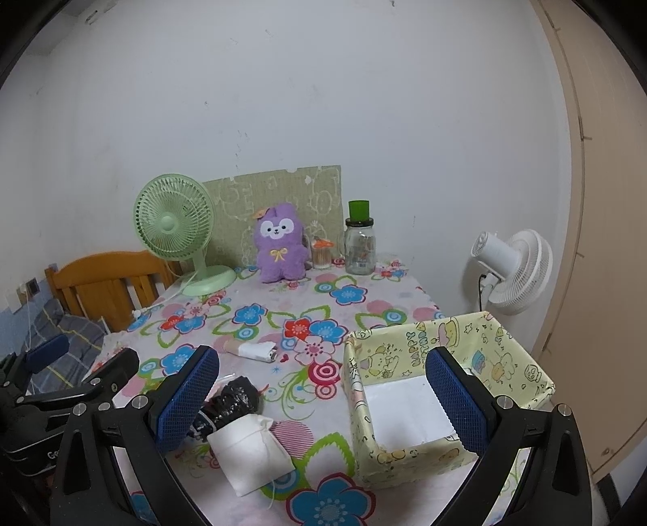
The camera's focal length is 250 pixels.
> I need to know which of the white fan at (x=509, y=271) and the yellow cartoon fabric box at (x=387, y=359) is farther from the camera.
the white fan
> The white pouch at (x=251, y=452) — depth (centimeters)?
roughly 21 centimeters
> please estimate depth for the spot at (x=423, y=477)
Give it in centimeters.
roughly 17 centimeters
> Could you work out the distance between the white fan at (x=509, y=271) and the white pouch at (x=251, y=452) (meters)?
roughly 0.79 meters
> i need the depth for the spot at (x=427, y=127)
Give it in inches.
roughly 24 inches
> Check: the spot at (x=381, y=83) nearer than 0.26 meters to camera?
no
